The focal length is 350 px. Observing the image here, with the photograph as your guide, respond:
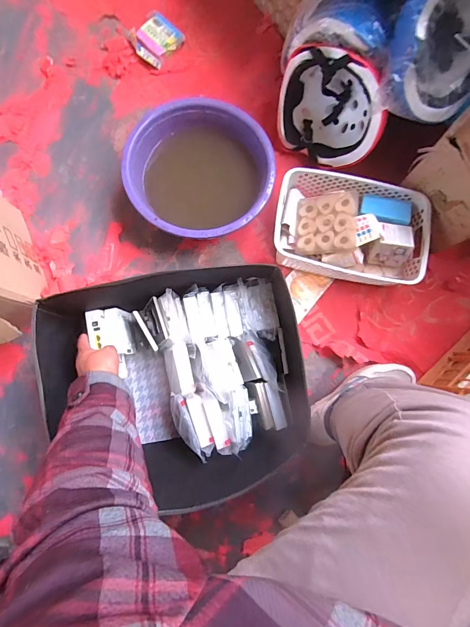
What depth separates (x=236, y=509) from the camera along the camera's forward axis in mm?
669

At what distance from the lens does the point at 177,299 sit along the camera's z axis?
2.134ft

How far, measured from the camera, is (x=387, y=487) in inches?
10.95

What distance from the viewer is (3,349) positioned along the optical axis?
27.58 inches

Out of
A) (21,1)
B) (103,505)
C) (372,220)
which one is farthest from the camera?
(21,1)

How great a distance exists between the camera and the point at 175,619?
16.7 cm

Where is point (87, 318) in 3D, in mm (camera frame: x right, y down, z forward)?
(-273, 9, 637)

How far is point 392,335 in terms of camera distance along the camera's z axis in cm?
73.9

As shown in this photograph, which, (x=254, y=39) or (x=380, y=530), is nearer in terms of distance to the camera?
(x=380, y=530)

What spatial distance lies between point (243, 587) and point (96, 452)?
0.670 feet

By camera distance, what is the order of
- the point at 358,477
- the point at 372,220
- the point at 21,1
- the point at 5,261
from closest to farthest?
the point at 358,477
the point at 5,261
the point at 372,220
the point at 21,1

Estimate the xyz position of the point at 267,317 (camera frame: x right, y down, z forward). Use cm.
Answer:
(6.0, 0.8, 64.5)

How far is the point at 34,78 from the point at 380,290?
936 mm

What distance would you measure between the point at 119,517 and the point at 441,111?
0.792 m

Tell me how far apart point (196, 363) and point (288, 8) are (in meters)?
0.816

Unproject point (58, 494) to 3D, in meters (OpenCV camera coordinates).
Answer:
(-0.139, 0.143, 0.272)

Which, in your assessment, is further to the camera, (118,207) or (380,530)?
(118,207)

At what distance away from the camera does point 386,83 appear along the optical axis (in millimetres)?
586

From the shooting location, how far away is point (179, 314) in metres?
0.650

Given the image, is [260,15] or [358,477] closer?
[358,477]

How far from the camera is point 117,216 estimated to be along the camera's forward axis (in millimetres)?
769

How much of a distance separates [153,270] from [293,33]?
0.537 m

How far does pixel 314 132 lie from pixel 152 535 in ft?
2.673
